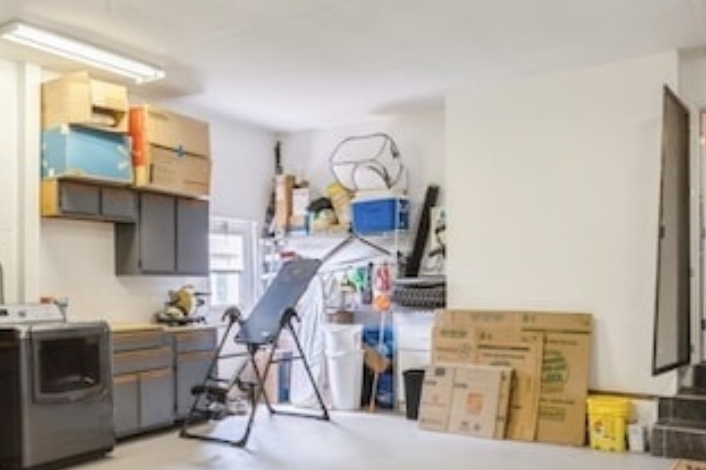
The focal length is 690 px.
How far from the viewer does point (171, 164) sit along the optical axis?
20.4ft

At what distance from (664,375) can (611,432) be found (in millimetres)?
618

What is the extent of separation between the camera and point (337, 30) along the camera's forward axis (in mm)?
4957

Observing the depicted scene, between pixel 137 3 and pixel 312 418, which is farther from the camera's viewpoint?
pixel 312 418

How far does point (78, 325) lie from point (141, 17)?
216 centimetres

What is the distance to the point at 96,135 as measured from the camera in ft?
18.7

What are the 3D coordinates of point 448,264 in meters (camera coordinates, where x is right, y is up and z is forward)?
(0.90, -0.30, 6.48)

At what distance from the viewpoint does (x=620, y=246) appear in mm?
5610

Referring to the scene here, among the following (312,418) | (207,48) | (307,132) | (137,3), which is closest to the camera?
(137,3)

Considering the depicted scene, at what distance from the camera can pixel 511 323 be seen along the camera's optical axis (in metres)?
5.96

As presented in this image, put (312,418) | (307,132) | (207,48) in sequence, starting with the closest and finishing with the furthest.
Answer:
1. (207,48)
2. (312,418)
3. (307,132)

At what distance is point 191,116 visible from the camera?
710 centimetres

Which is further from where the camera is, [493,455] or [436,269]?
[436,269]

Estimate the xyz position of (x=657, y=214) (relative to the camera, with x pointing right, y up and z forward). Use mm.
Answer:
(2394, 142, 5465)

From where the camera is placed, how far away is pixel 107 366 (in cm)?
512

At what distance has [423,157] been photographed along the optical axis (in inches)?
284

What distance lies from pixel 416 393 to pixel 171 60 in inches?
141

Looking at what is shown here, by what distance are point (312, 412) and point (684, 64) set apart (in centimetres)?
447

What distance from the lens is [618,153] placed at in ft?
18.6

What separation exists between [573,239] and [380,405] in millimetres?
2542

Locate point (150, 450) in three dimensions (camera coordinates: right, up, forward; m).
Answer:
(-1.57, -1.68, 5.25)

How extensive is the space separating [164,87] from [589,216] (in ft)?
12.7

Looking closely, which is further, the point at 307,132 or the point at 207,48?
the point at 307,132
